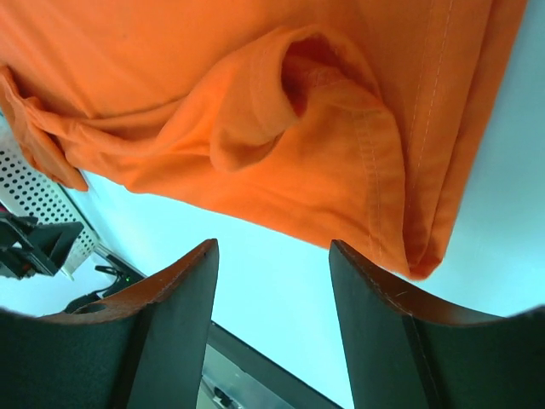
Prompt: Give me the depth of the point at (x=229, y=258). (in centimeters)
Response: 33.2 cm or so.

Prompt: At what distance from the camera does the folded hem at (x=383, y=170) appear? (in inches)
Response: Close to 5.7 in.

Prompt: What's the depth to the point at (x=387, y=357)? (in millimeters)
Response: Close to 75 mm.

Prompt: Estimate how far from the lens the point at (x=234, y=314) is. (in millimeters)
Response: About 436 mm from the camera.

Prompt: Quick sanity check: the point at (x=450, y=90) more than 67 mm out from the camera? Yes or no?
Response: Yes.

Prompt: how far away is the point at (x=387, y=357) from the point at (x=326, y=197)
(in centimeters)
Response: About 11.2 cm, straight-line.

